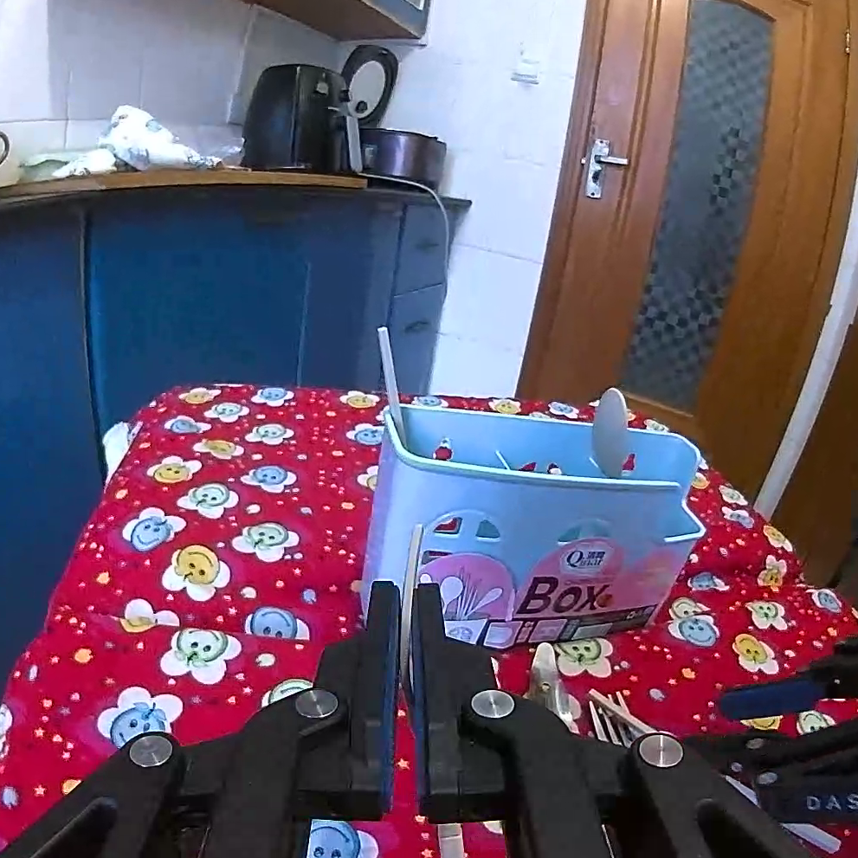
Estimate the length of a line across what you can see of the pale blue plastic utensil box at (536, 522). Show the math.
Actual span ~ 12.4 cm
Edge pixels: (523, 643), (549, 420)
Apparent span = sqrt((549 - 523)**2 + (643 - 420)**2) = 225 px
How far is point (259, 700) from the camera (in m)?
0.23
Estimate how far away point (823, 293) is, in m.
1.14
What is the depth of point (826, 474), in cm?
112.8
